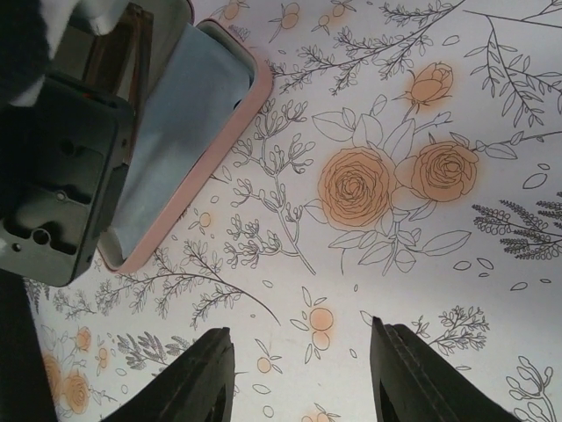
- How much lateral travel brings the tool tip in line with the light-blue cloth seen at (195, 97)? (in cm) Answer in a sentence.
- The side-to-side move that centers the gripper on the light-blue cloth seen at (195, 97) is 7.3 cm to the left.
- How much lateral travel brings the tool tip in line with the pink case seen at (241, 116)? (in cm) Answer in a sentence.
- The side-to-side move that centers the gripper on the pink case seen at (241, 116) is 3.9 cm to the left.
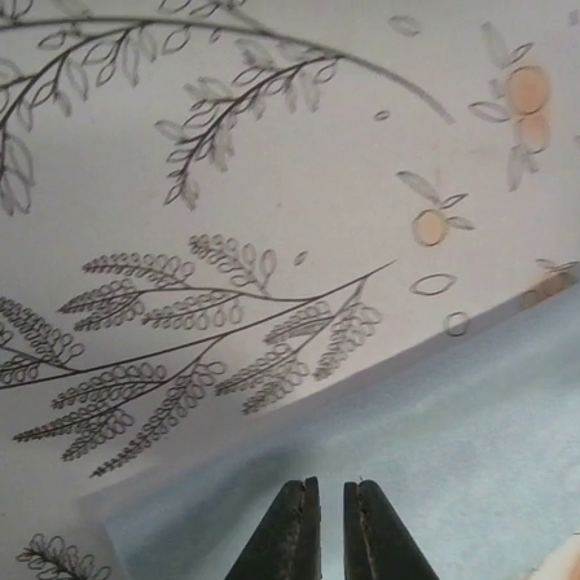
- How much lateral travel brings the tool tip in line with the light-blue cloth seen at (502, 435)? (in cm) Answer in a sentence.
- The side-to-side move that centers the gripper on the light-blue cloth seen at (502, 435) is 4.2 cm to the right.
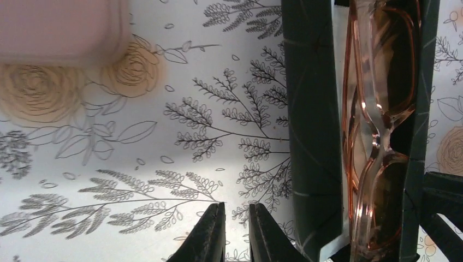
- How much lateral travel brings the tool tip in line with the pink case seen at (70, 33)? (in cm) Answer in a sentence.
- The side-to-side move that centers the gripper on the pink case seen at (70, 33) is 7.7 cm to the left.
